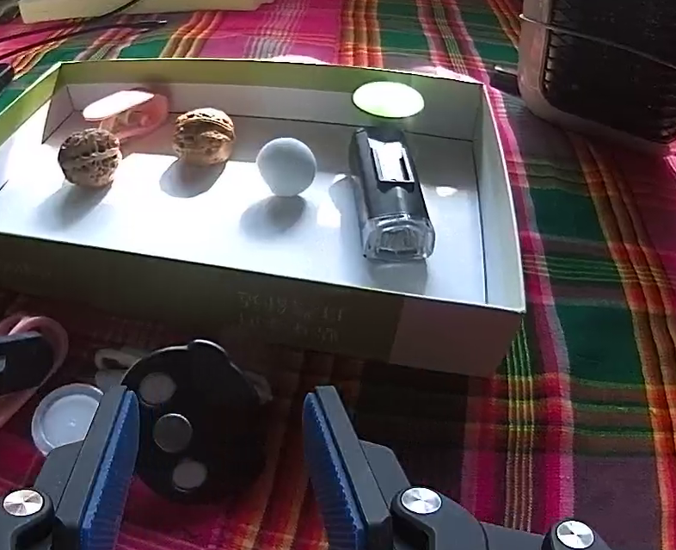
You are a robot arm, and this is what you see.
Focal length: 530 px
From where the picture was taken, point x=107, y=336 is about 18 cm away.
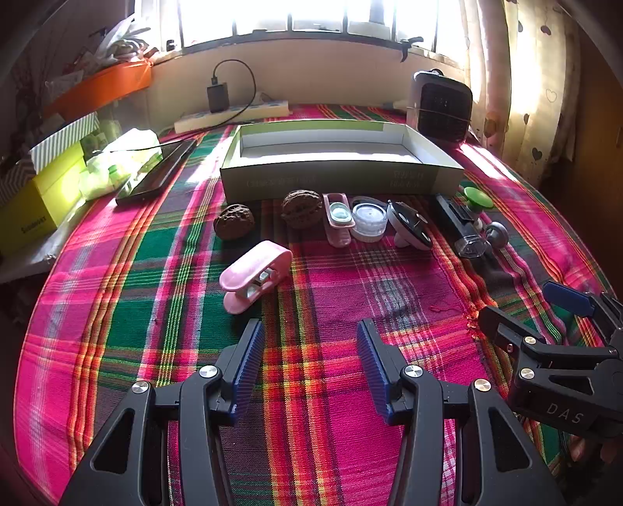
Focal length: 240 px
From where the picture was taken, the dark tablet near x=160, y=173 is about 26 cm away.
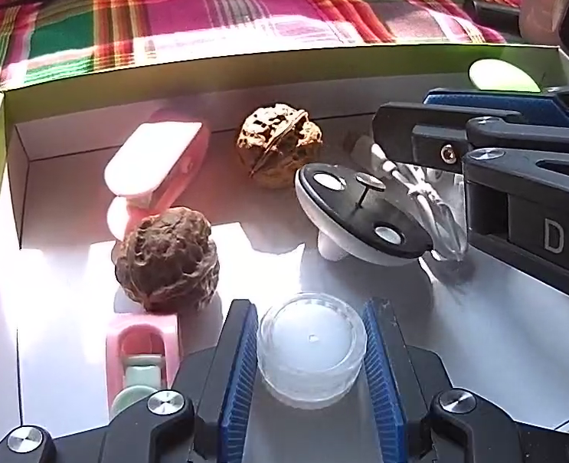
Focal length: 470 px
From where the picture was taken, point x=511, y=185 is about 7 cm away.
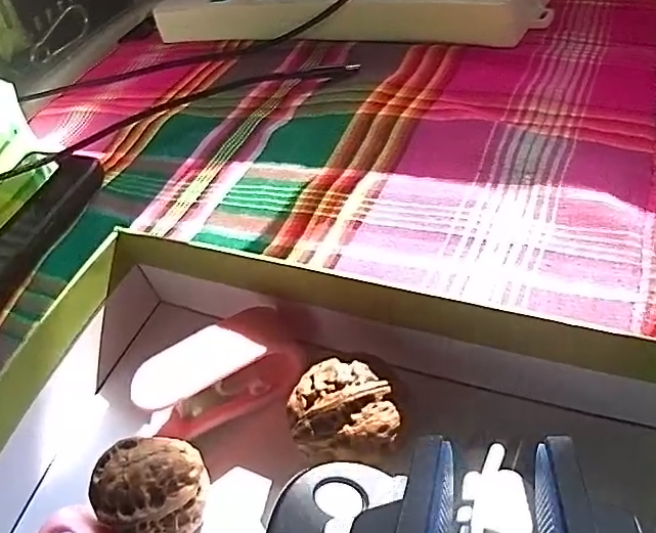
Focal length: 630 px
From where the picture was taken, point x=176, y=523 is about 15 cm away.
